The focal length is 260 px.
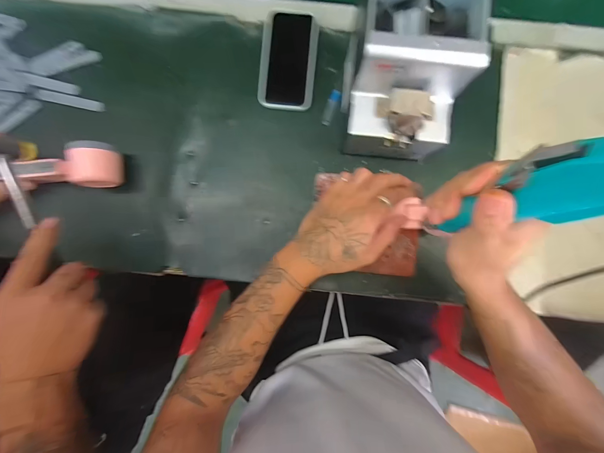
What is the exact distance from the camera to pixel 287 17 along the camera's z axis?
15.91 inches

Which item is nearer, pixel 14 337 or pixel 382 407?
pixel 14 337

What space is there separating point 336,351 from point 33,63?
663mm

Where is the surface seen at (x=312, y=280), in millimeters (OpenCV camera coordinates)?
(12, 65, 314)

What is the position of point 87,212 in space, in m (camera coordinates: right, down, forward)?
(-0.310, -0.020, 0.380)

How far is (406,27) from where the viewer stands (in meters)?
0.285

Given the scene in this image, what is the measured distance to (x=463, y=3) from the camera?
0.279 metres

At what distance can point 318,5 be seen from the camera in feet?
1.345

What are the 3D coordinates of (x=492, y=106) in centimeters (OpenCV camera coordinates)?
(28.7, -18.0, 39.6)

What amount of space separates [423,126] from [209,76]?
326 mm

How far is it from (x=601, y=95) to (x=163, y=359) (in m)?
0.873

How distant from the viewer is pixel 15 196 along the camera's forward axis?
297 mm

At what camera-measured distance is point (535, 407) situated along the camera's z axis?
0.288 m

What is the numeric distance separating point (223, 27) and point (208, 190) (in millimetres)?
256

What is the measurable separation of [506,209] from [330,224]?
163 millimetres

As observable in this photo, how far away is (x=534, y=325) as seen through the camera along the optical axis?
0.280m

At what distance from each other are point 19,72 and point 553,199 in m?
0.659

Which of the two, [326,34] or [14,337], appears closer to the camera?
[14,337]

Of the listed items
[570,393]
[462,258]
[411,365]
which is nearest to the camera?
[462,258]

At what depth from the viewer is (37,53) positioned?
39.8 centimetres

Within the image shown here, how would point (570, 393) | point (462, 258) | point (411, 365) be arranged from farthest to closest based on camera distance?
point (411, 365) > point (570, 393) > point (462, 258)

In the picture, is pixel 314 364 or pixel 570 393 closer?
pixel 570 393

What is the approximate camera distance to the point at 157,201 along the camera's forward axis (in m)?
0.405
